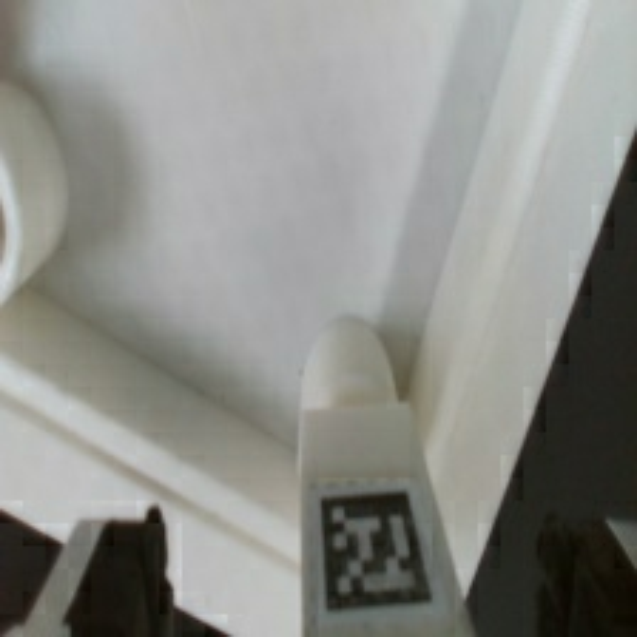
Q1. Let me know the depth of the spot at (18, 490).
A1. 13.3 centimeters

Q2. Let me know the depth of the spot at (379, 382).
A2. 13.2 centimeters

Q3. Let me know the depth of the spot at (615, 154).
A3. 11.7 centimeters

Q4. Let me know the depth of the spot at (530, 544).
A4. 17.5 centimeters

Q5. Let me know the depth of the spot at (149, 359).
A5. 15.3 centimeters

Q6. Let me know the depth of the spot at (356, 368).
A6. 13.1 centimeters

